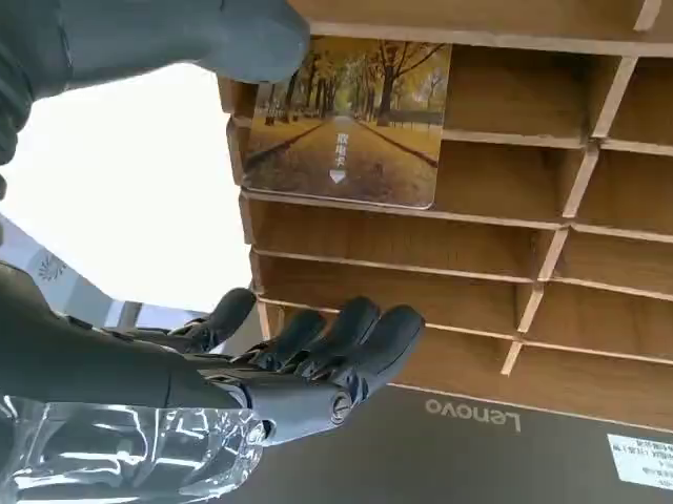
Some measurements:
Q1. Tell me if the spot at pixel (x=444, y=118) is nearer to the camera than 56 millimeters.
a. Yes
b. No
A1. b

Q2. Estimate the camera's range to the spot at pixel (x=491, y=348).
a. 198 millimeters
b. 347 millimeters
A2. a

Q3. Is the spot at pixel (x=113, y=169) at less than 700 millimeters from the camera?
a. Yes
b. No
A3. a

